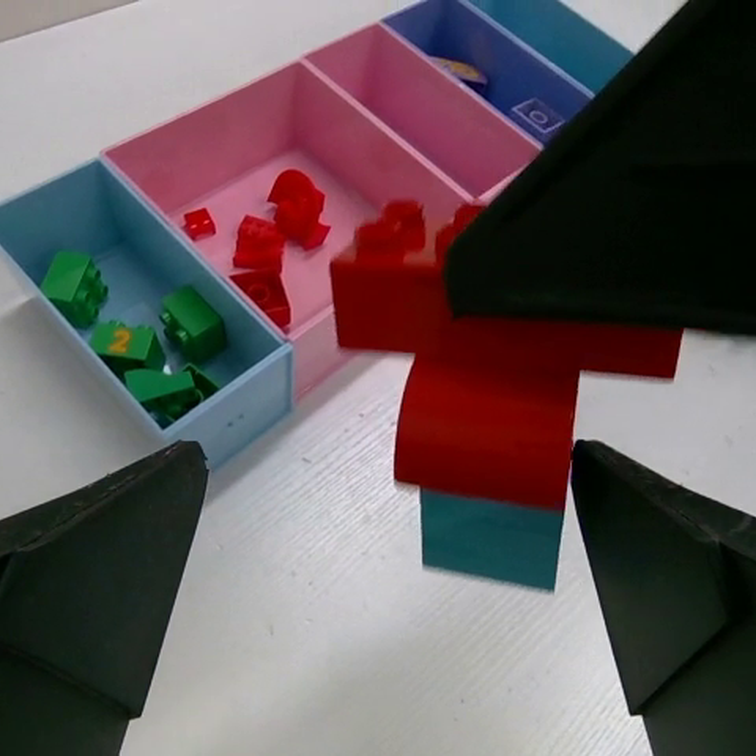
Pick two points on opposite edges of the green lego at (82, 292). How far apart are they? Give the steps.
True size ≈ 3.6 cm
Opposite edges: (52, 262), (100, 309)
Size in pixels = √((100 - 52)² + (309 - 262)²) = 67 px
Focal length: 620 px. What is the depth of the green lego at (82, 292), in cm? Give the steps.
Depth = focal length × true size / size in pixels = 620 × 3.6 / 67 = 33.3 cm
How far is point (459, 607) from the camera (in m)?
0.328
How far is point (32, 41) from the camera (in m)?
0.477
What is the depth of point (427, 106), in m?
0.449
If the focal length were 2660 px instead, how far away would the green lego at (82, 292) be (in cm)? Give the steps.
Depth = focal length × true size / size in pixels = 2660 × 3.6 / 67 = 142.9 cm
